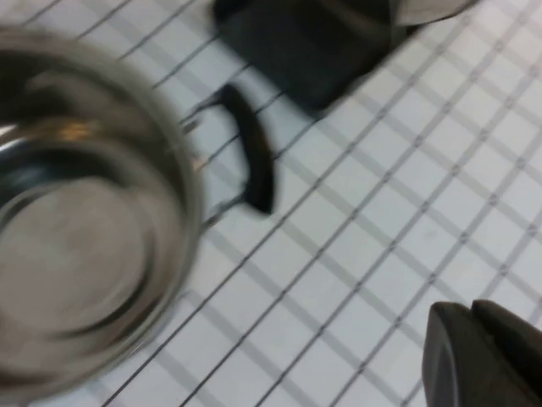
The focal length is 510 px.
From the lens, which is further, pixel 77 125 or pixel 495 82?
pixel 495 82

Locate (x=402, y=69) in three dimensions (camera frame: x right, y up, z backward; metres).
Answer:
(0.123, 0.129, -0.470)

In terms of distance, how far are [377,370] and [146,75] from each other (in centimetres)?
31.9

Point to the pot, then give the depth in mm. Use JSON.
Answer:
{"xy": [85, 230], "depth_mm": 403}

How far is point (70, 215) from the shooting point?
405mm

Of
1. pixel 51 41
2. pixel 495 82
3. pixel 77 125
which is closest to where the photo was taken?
pixel 51 41

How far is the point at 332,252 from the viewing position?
0.421 metres

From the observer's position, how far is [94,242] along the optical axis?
1.315 feet

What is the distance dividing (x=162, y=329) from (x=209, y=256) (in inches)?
2.63

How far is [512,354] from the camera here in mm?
90

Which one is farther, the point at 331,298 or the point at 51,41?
the point at 331,298

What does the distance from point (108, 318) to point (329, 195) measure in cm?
20.1

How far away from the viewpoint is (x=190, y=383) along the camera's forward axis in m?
0.385

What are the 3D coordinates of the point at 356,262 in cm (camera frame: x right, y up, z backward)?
(7.2, -4.3, -42.0)

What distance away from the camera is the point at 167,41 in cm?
47.4

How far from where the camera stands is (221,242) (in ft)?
1.373

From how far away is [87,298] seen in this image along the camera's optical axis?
15.28 inches

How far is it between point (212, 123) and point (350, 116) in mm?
123
